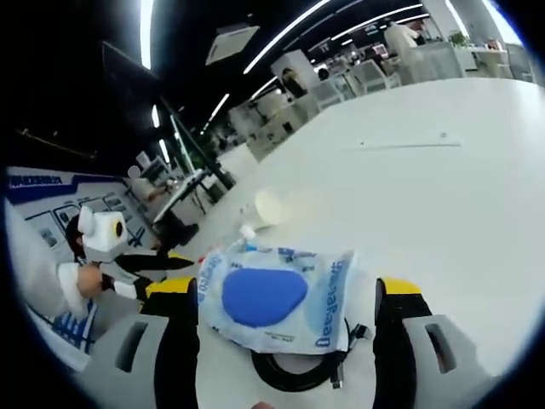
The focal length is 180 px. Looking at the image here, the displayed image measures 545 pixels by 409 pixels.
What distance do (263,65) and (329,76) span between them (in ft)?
8.692

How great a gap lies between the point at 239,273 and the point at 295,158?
0.443m

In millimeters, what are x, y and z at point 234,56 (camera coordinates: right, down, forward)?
(-1110, -3353, 3159)

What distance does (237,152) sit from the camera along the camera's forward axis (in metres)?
2.101

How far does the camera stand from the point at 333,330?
0.346ft

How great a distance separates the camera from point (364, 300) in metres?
0.143

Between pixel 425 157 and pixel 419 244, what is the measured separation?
0.568 feet

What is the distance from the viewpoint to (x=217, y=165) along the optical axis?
2.589 ft

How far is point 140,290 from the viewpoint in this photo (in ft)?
0.472

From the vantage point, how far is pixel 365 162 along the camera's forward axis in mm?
326

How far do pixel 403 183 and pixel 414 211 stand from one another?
0.062m

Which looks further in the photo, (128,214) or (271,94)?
(271,94)

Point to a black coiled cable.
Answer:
(294, 371)

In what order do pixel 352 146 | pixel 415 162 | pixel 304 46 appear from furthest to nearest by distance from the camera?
1. pixel 304 46
2. pixel 352 146
3. pixel 415 162

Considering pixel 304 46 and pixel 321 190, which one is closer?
pixel 321 190

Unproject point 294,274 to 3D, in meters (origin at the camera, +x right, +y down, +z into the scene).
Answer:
(0.013, 0.082, 0.183)

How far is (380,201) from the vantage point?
23.1cm

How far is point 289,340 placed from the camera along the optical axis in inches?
4.72
